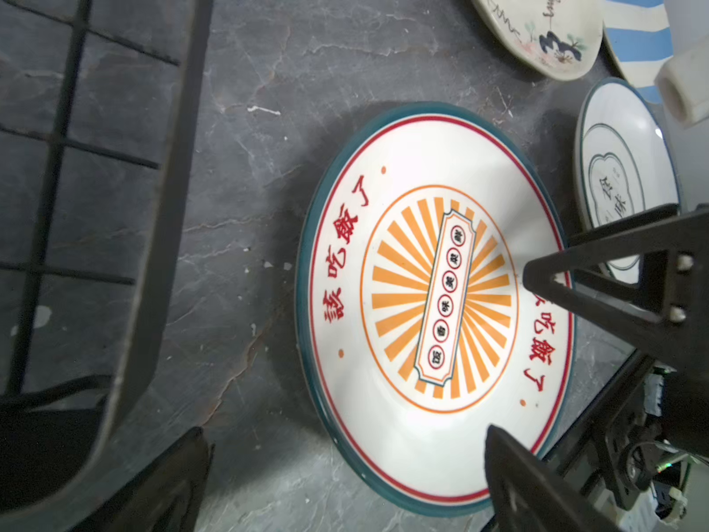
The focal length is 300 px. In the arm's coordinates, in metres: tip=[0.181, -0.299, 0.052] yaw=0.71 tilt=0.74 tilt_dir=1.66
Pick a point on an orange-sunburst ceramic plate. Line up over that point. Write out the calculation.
Orange-sunburst ceramic plate: pixel (434, 351)
Where the gripper would land: (313, 415)
Error right in the picture ≈ 0.080 m
Error up in the picture ≈ 0.016 m
Picture right, in the arm's axes = (cos(yaw), sin(yaw)) = (cos(0.71), sin(0.71)) = (0.758, 0.652)
Picture up, in the arm's axes = (-sin(yaw), cos(yaw)) = (-0.652, 0.758)
Move = error right · picture right + error up · picture up = 0.080 · (0.758, 0.652) + 0.016 · (-0.652, 0.758) = (0.050, 0.064) m
Goal = tip + move = (0.181, -0.299) + (0.050, 0.064) = (0.231, -0.235) m
Length of the move = √(0.050² + 0.064²) = 0.081 m
Lined up already (within 0.02 m)? 0.081 ≥ 0.02, so no
